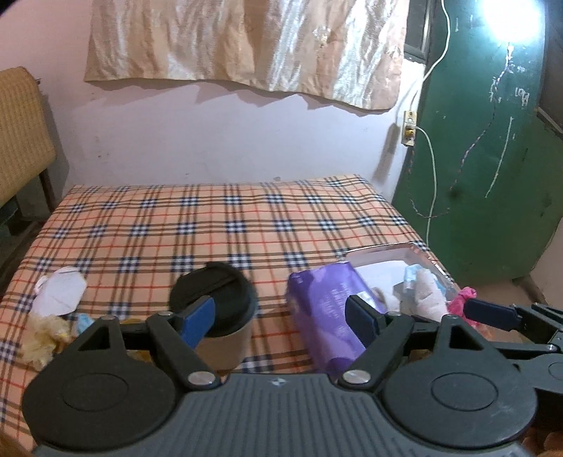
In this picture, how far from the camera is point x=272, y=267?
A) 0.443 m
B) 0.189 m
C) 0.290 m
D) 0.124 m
A)
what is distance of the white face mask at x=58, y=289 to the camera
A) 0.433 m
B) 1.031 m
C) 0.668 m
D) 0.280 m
D)
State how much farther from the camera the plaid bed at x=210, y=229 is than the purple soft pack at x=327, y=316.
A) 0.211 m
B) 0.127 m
A)
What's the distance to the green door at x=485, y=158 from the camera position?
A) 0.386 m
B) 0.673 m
B)
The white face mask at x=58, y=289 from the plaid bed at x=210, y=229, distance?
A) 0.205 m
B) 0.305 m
B)
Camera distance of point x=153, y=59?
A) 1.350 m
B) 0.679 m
B)
